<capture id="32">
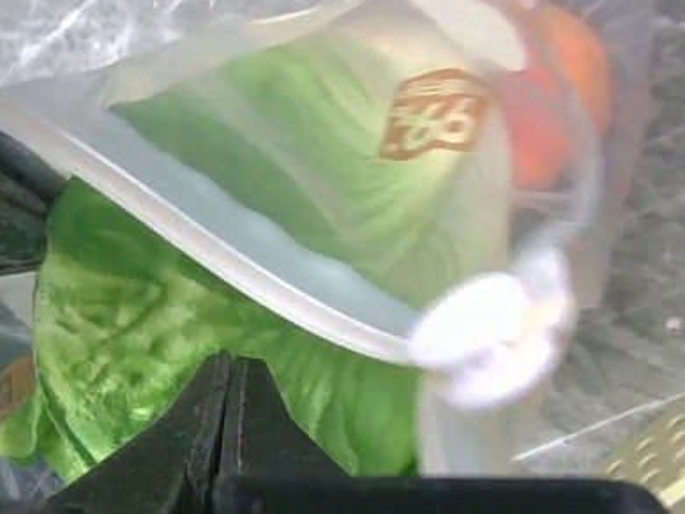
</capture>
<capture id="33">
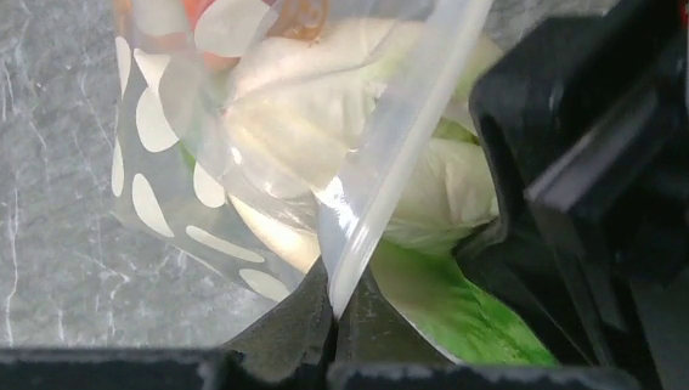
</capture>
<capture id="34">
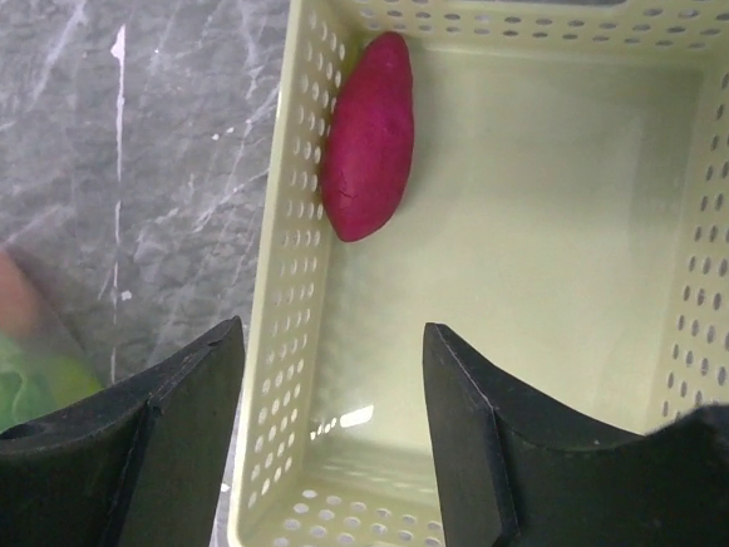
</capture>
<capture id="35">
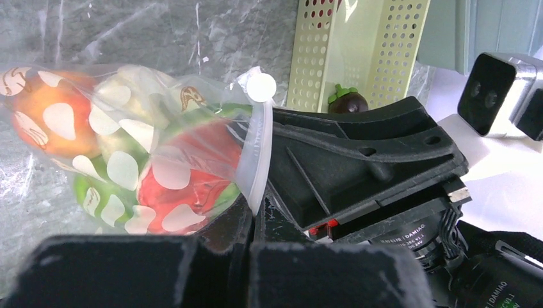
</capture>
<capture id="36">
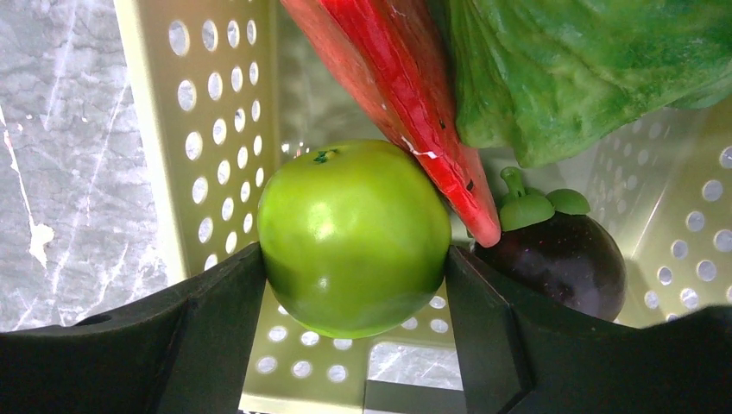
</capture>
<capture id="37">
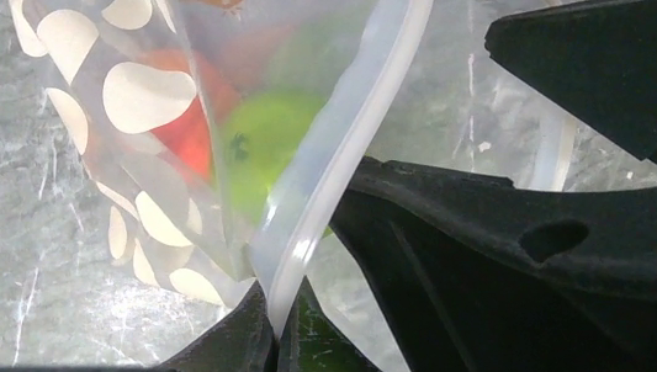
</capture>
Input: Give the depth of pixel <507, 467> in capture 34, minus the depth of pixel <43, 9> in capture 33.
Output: -28.7 centimetres
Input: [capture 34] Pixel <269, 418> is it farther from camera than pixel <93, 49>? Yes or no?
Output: no
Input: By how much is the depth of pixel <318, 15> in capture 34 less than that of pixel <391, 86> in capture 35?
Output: 23.8 centimetres
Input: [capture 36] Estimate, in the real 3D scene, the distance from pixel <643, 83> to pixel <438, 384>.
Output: 22.6 centimetres
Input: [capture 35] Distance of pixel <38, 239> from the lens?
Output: 30.5 centimetres
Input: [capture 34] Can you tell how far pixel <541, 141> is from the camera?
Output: 30.1 centimetres
